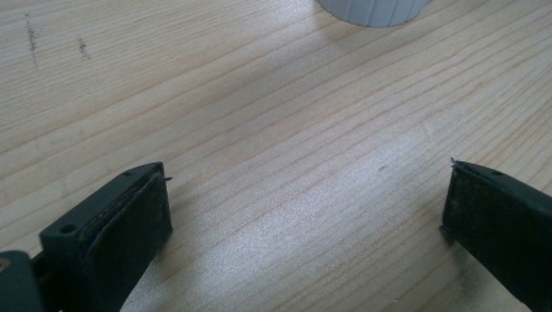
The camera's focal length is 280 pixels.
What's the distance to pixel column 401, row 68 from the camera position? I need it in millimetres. 126 mm
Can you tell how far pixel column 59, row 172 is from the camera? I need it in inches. 4.1 in
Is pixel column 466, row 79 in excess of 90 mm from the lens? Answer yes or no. yes
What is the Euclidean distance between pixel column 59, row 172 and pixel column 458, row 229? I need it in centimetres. 13.7 cm
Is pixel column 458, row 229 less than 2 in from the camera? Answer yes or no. no
